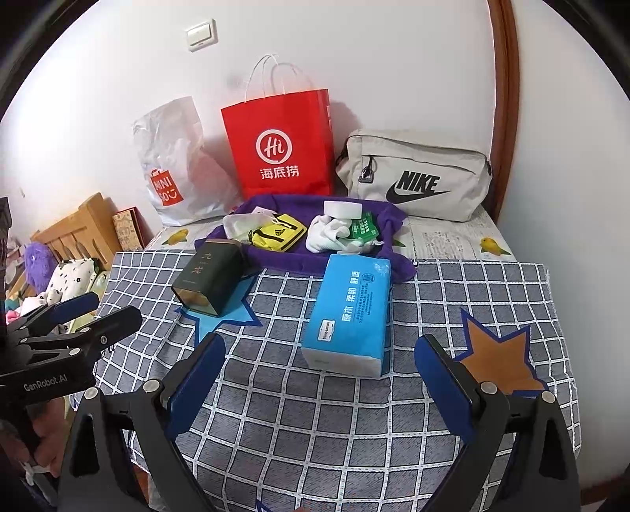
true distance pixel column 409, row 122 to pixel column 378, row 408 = 636 millimetres
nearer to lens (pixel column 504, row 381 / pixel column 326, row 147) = pixel column 504, row 381
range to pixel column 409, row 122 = 525 millimetres
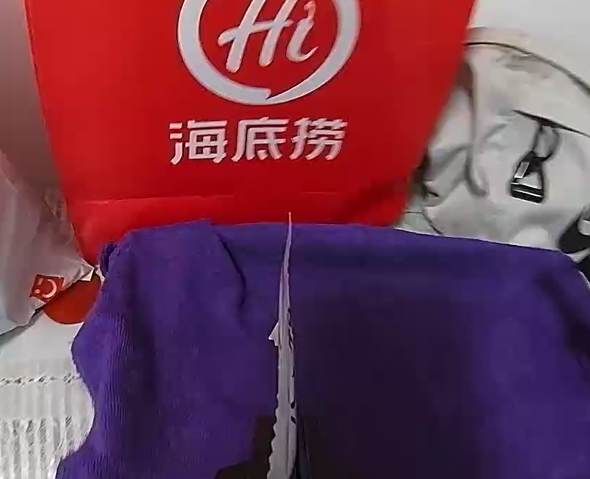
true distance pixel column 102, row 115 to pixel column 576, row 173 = 331 millimetres
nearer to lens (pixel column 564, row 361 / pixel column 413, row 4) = pixel column 413, row 4
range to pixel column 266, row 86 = 213 millimetres
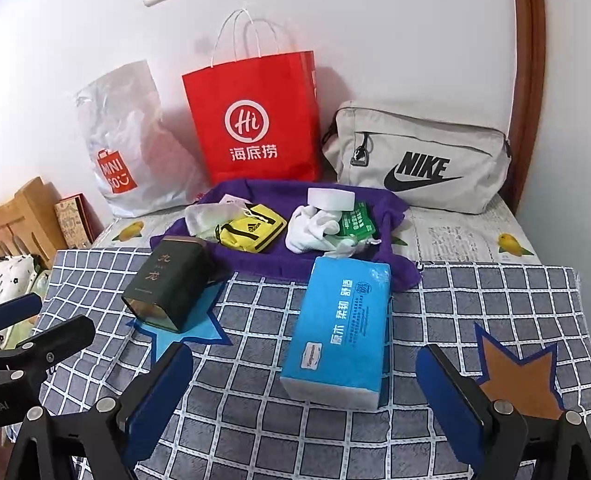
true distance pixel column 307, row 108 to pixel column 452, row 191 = 295 millimetres
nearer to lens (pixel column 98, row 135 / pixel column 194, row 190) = pixel column 98, row 135
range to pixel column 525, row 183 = 537 millimetres
